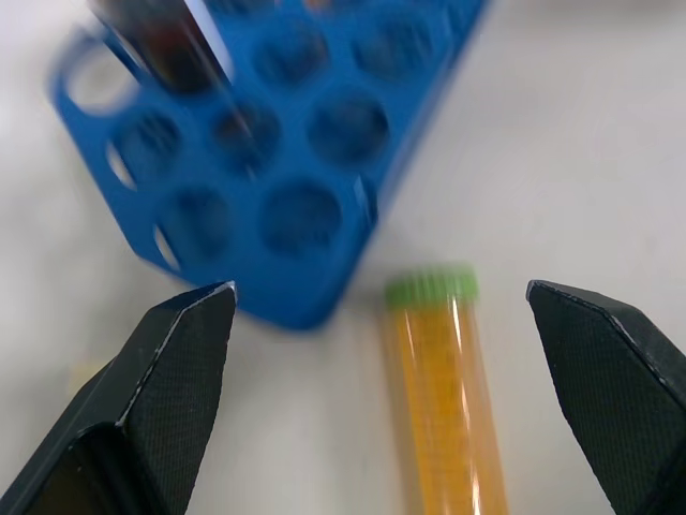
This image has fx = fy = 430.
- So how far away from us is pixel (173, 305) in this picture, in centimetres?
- The range from the camera to pixel (173, 305) is 7.7 cm.
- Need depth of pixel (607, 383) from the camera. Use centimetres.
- The estimated depth of pixel (607, 383) from the camera is 7.2 cm.
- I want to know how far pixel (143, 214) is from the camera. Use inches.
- Looking through the camera, pixel (143, 214) is about 6.0 in away.
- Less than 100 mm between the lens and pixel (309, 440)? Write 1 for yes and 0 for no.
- 0
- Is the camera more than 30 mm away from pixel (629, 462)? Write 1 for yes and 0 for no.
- 1
